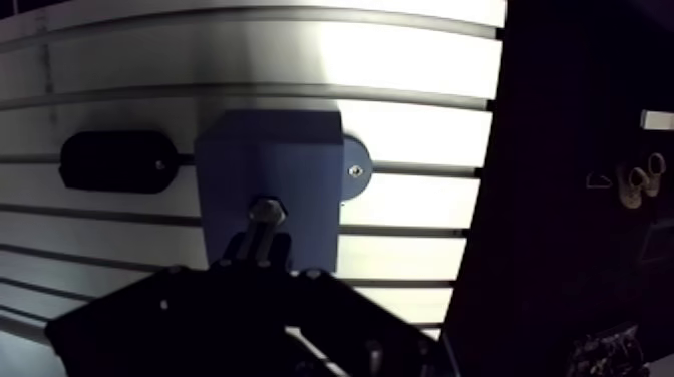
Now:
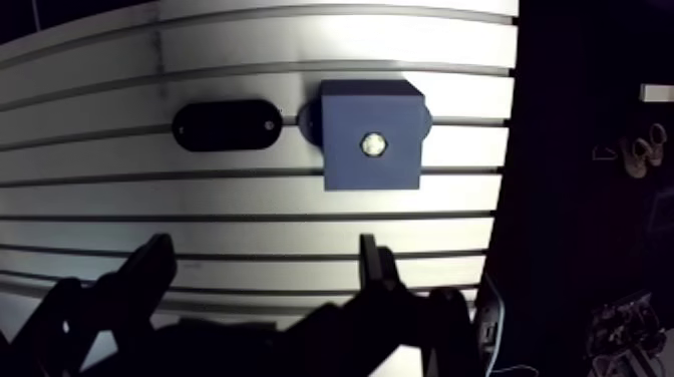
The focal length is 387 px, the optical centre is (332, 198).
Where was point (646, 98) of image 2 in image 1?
[646, 126]
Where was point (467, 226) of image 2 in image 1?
[420, 296]
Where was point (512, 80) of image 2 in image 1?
[489, 116]
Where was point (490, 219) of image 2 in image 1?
[450, 289]
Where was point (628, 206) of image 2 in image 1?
[619, 236]
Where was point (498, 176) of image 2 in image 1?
[463, 240]
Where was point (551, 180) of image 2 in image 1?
[539, 207]
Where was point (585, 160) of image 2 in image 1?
[577, 188]
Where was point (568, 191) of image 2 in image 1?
[557, 218]
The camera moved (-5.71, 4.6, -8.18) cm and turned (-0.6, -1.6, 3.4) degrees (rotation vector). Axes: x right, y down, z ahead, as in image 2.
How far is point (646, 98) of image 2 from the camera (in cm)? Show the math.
In image 1: (646, 126)
Lens distortion: too large to triangulate
Estimated depth ≈ 122.2 cm
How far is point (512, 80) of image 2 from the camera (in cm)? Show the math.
In image 1: (489, 116)
Lens distortion: too large to triangulate
Estimated depth ≈ 32.3 cm
